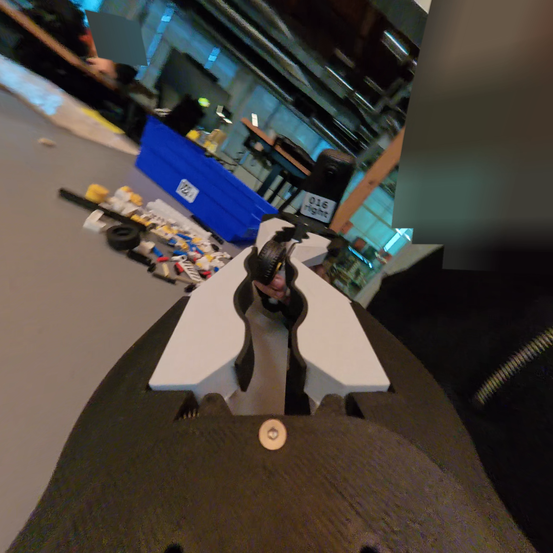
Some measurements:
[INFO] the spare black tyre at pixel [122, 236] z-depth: 228 mm.
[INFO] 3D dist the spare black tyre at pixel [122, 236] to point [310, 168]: 1639 mm.
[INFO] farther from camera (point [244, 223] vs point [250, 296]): Point [244, 223].
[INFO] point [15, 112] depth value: 339 mm.
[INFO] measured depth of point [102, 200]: 286 mm.
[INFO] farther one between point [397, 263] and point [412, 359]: Point [397, 263].
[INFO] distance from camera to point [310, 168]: 1643 mm.
